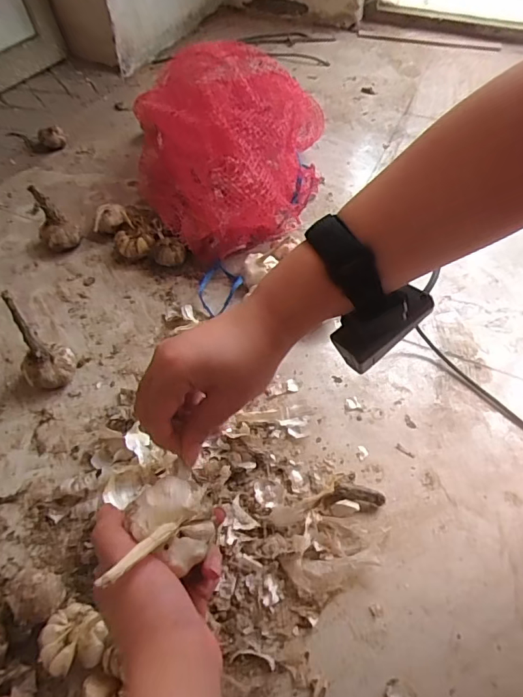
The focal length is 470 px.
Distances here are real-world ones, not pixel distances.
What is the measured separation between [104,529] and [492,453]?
40.6 cm

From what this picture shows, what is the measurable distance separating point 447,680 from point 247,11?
5.258 feet

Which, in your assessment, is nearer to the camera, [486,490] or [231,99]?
[486,490]

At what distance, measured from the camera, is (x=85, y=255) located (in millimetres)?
687

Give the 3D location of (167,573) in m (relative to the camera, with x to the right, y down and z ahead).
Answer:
(-0.053, 0.126, 0.261)

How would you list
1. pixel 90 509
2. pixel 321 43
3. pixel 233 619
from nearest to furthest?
pixel 233 619 < pixel 90 509 < pixel 321 43

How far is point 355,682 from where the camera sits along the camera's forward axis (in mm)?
374

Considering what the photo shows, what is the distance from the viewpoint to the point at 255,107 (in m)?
0.662

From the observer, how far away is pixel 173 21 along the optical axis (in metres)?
1.183

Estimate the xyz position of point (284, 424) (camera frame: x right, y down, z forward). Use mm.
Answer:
(26, 84, 518)

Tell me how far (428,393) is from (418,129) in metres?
0.667

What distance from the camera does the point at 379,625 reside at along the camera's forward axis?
1.312 feet

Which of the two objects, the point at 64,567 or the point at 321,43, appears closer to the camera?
the point at 64,567

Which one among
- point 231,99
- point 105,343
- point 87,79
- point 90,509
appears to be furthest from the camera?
point 87,79

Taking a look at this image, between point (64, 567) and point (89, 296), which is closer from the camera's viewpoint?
point (64, 567)

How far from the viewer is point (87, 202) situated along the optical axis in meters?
0.772

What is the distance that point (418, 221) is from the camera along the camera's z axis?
282 mm

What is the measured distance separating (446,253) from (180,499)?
0.731 ft

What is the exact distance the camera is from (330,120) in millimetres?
977

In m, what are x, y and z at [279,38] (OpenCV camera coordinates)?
(0.048, -0.837, 1.263)

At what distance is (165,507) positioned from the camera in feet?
0.922

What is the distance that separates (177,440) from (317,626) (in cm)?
22.5

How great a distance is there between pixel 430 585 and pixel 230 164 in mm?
526
